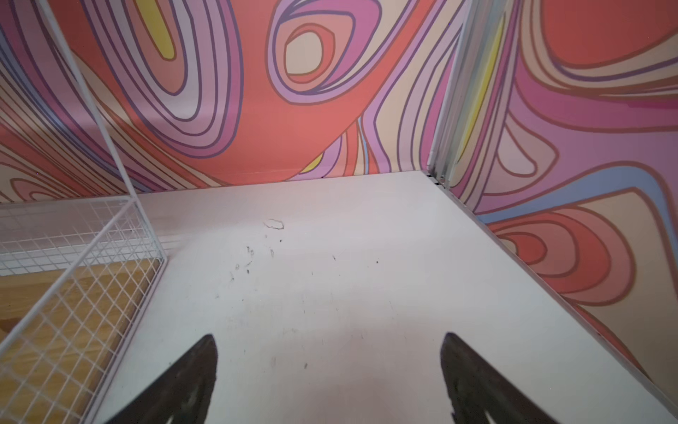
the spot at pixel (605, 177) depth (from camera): 0.234 m
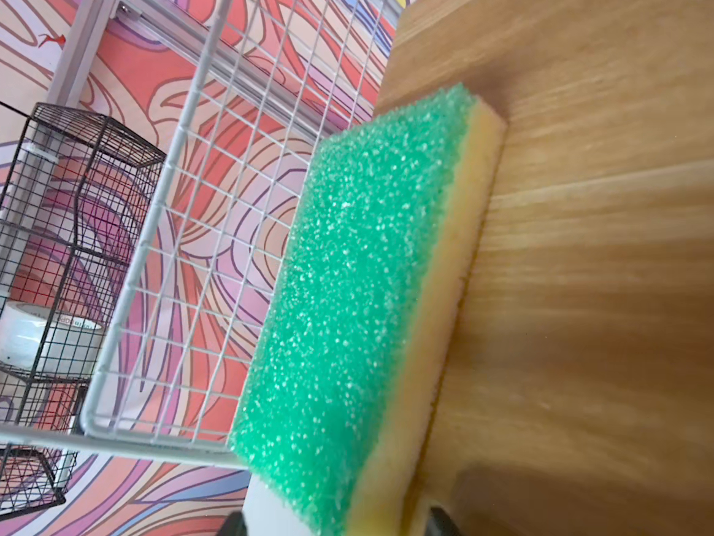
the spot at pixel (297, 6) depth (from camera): 0.505 m
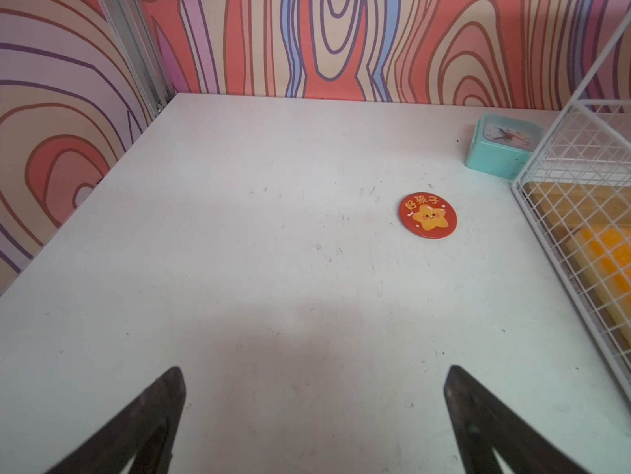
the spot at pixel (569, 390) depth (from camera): 0.158 m
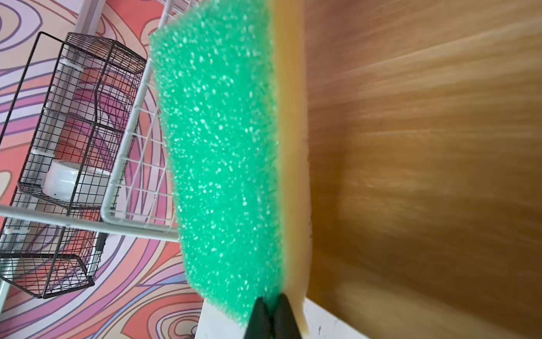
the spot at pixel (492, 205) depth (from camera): 0.070 m
